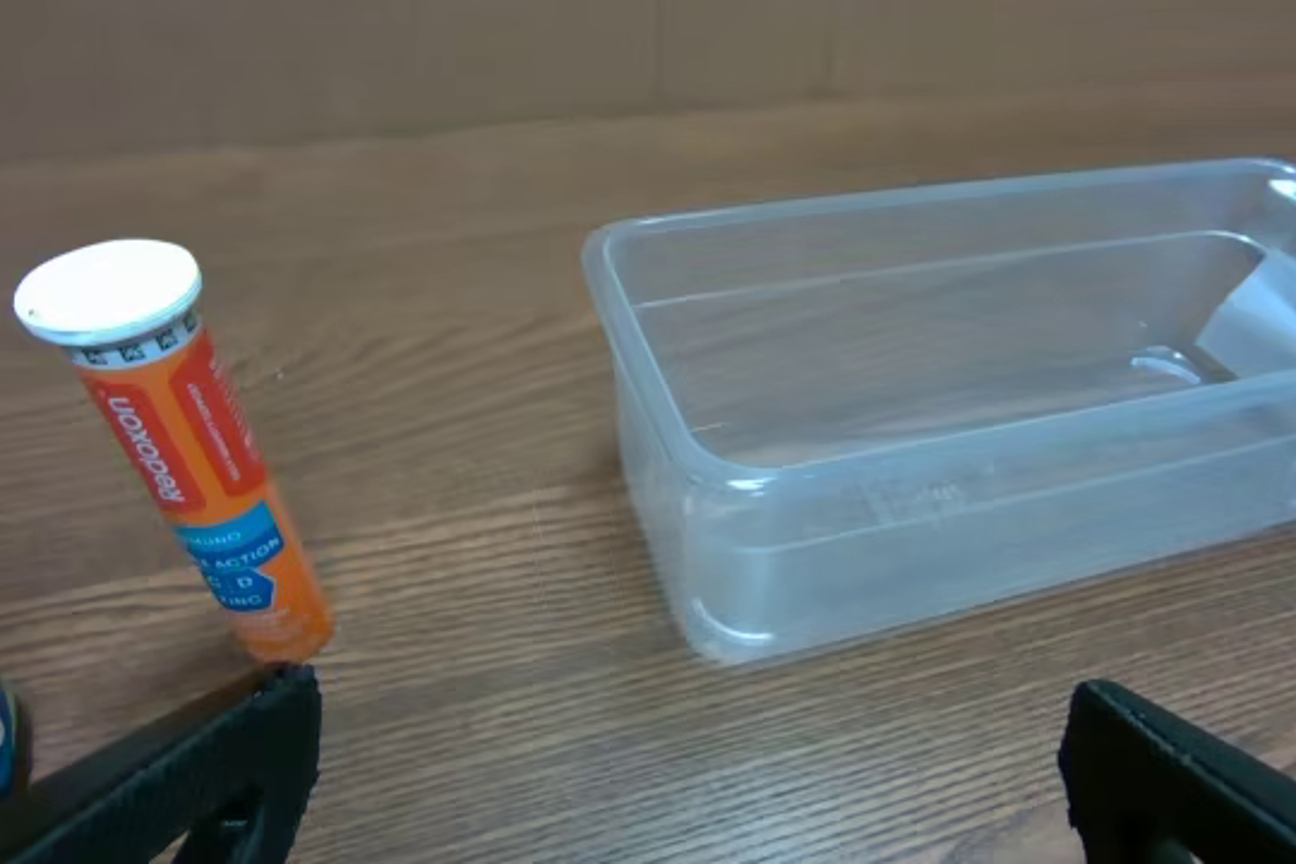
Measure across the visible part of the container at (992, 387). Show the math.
Real size: about 15.8 cm
Edge pixels: (1003, 181), (1079, 577)
Size in the image = sqrt((1079 - 1003)^2 + (577 - 181)^2) = 403 px
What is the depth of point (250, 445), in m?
0.201
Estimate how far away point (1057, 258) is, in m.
0.337
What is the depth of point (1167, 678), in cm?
26.2
